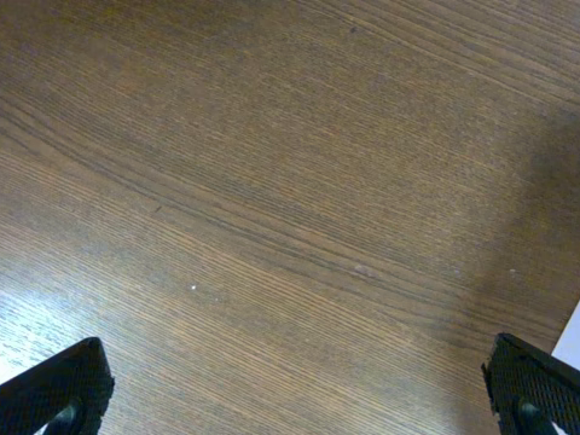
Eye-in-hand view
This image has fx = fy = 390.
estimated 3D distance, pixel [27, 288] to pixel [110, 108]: 14.3 cm
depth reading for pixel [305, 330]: 26.5 cm
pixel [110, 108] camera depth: 28.4 cm
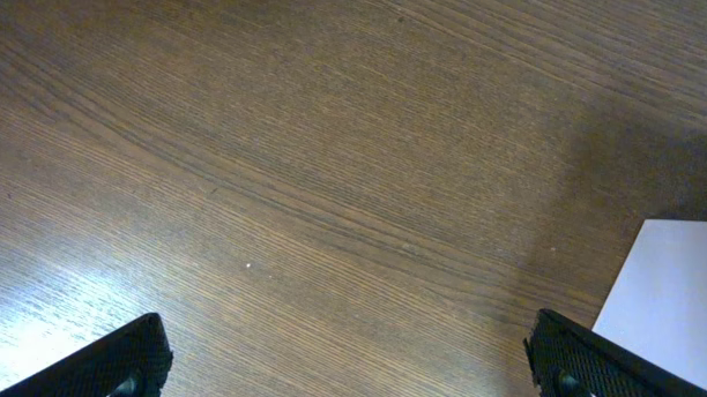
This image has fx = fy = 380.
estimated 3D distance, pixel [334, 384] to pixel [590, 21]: 31.4 cm
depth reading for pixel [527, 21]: 26.4 cm
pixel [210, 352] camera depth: 27.1 cm
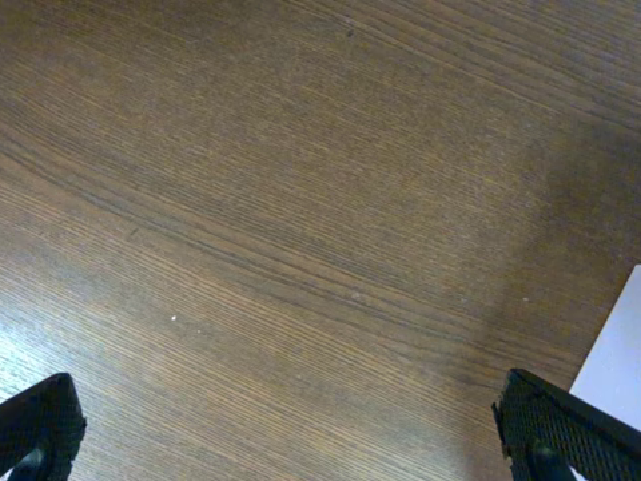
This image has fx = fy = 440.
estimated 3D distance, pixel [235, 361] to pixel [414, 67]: 21.2 cm
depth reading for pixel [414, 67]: 27.1 cm
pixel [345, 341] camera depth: 26.5 cm
